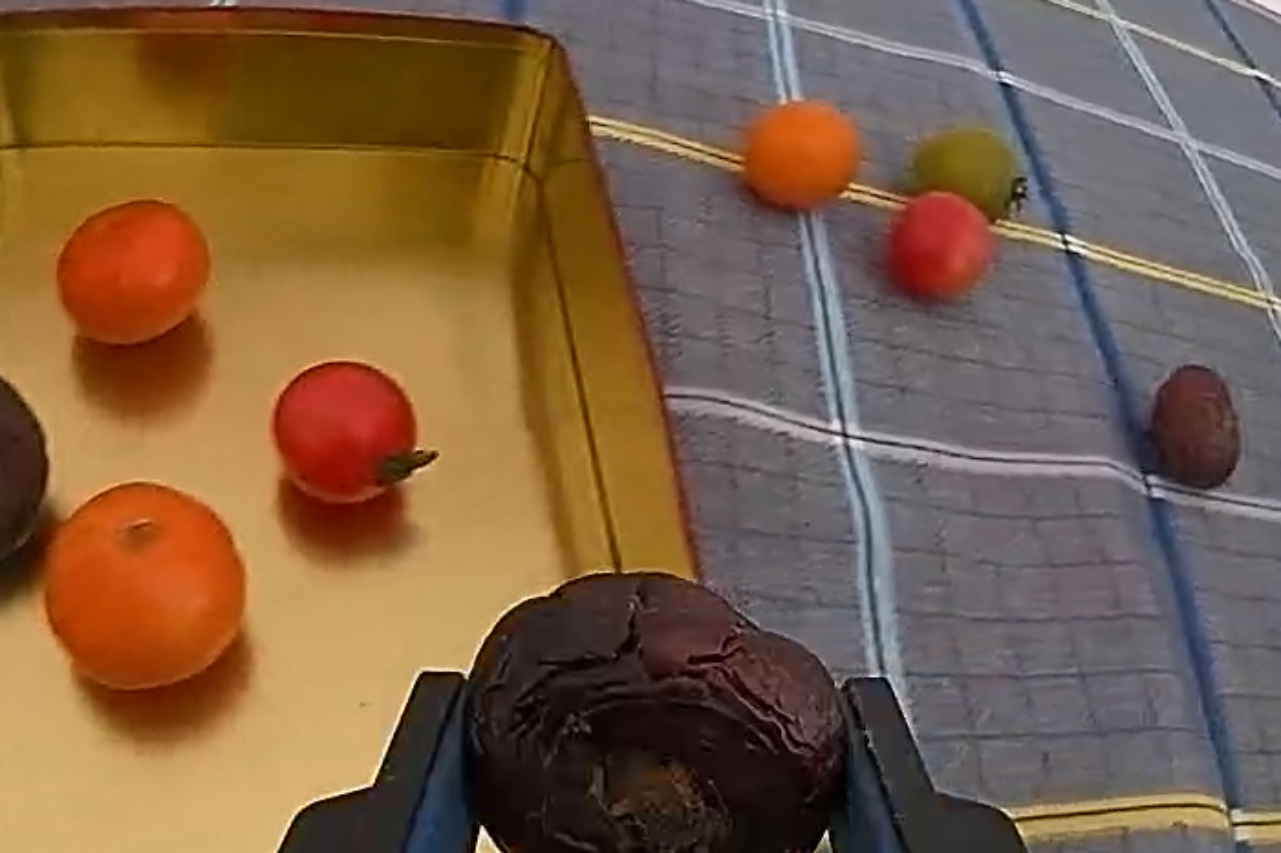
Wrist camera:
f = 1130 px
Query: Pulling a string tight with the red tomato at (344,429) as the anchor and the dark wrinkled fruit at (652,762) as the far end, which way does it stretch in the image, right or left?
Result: right
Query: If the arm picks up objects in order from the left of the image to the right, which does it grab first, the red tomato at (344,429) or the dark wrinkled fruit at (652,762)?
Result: the red tomato
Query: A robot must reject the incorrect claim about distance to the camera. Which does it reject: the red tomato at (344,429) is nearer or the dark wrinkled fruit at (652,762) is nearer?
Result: the red tomato is nearer
